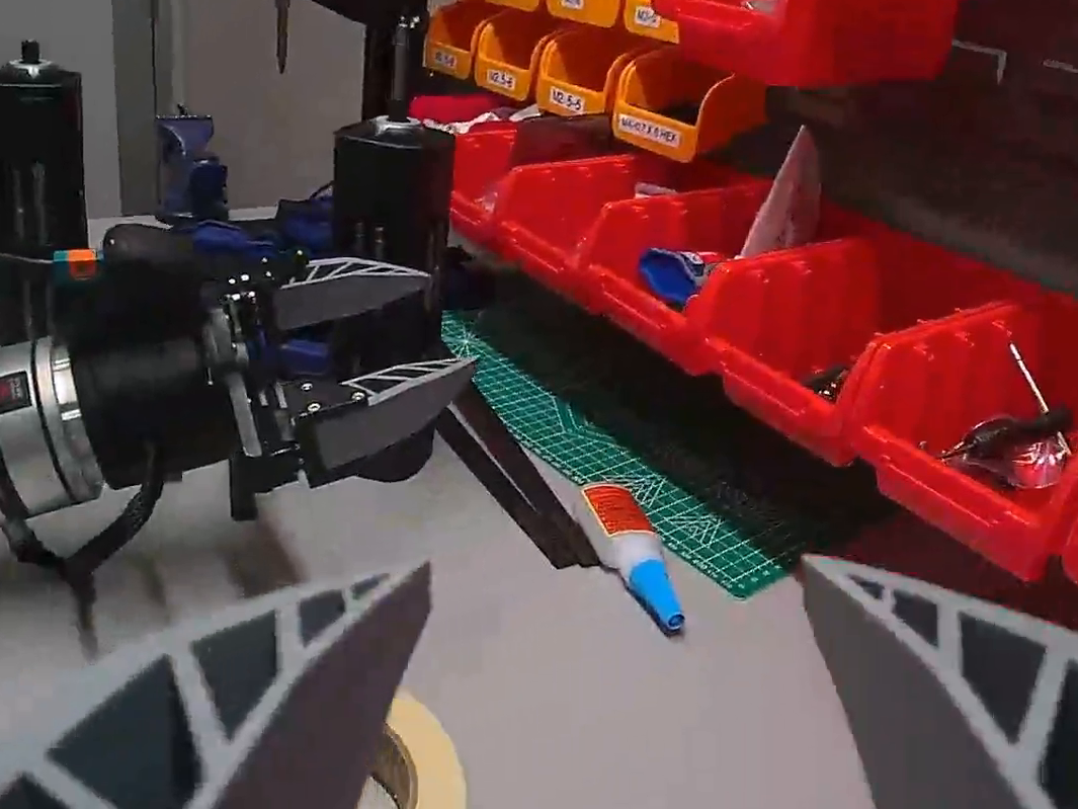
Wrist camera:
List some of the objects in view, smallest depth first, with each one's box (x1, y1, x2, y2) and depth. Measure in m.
- black cylinder: [332, 116, 454, 480], 0.504 m
- red plastic bin: [692, 216, 1031, 465], 0.543 m
- green cutting mat: [443, 288, 884, 597], 0.594 m
- red plastic bin: [580, 168, 769, 374], 0.628 m
- red plastic bin: [489, 153, 658, 303], 0.665 m
- red plastic bin: [449, 123, 521, 248], 0.728 m

